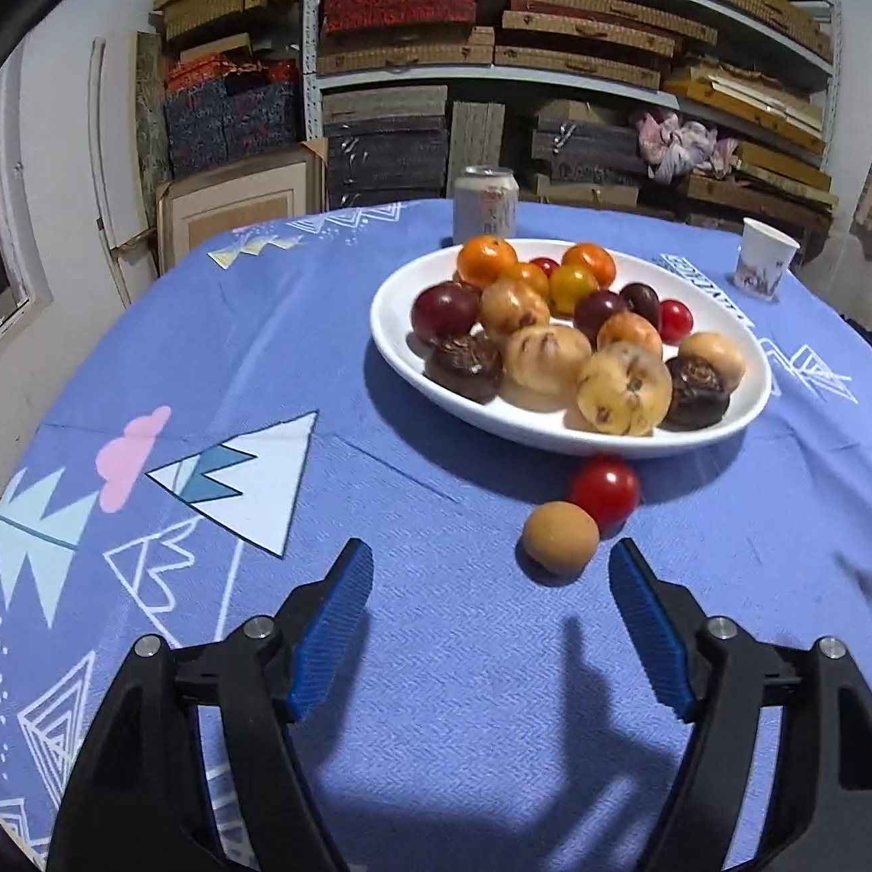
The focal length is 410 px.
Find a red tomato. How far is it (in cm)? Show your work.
Location: (605, 485)
Edges: (581, 467), (632, 513)
Apparent size = sqrt((632 - 581)^2 + (513 - 467)^2) = 69 px
Real size ≈ 2.9 cm
Depth = focal length * real size / apparent size = 410 * 2.9 / 69 = 17.2 cm
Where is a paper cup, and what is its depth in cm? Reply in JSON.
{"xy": [765, 255], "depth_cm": 35.3}
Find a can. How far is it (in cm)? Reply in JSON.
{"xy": [486, 192], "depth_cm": 34.1}
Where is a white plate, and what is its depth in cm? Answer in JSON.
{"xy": [396, 304], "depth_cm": 25.8}
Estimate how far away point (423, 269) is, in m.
0.29
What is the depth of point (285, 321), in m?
0.29
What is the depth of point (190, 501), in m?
0.17
